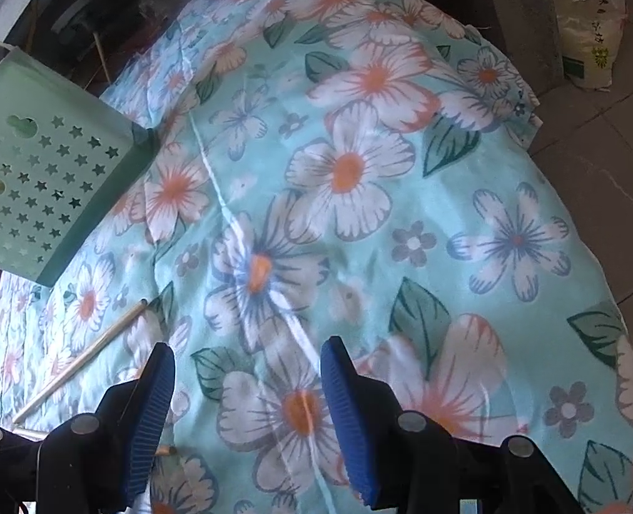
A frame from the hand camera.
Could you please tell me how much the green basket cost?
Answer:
I'm sorry, but the photo can't show what the basket cost.
What is the distance between the floral tablecloth at pixel (x=374, y=219) and the table at pixel (x=353, y=261), measured point to point in mm?
Answer:
About 19mm
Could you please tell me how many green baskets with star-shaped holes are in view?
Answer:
There is one green basket with star-shaped holes.
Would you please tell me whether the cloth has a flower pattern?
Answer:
Yes, the cloth has a flower pattern.
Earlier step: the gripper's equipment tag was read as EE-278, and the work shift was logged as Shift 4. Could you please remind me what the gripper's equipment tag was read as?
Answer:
It was EE-278.
